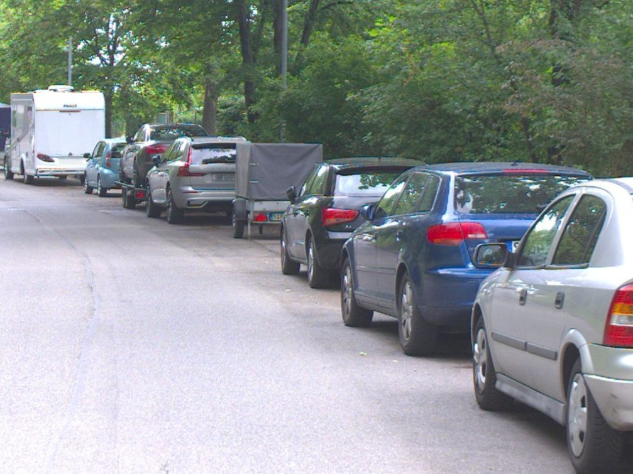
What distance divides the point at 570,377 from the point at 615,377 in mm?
630

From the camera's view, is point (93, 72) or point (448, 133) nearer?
point (448, 133)

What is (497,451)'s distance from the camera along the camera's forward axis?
11.4 m

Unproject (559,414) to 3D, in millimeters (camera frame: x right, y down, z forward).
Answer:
(1241, 906, 11155)

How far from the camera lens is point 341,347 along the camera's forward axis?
17033mm

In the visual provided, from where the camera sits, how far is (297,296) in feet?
74.4

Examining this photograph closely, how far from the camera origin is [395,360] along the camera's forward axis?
16.0 meters

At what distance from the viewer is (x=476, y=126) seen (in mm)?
31636

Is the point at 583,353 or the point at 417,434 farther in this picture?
the point at 417,434

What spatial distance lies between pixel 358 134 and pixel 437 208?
24.7 meters

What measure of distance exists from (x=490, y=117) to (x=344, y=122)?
12.9 m

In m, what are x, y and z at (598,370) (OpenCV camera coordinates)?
(1.29, 0.61, 10.00)

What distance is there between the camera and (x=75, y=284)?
24026 millimetres

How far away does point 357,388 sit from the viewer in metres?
14.1

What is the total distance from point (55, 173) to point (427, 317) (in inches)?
1913

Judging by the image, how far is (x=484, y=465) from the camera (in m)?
10.8

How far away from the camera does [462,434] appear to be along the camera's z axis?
39.2 ft

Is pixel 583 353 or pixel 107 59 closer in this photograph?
pixel 583 353

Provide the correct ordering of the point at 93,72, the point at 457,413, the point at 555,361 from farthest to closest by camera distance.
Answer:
the point at 93,72 > the point at 457,413 > the point at 555,361

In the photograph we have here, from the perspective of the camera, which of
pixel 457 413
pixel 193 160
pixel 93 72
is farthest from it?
pixel 93 72

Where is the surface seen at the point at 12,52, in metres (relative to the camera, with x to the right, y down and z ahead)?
(-11.02, -6.66, 77.55)

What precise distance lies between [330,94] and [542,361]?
29.5m

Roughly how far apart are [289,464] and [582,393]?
4.82 feet
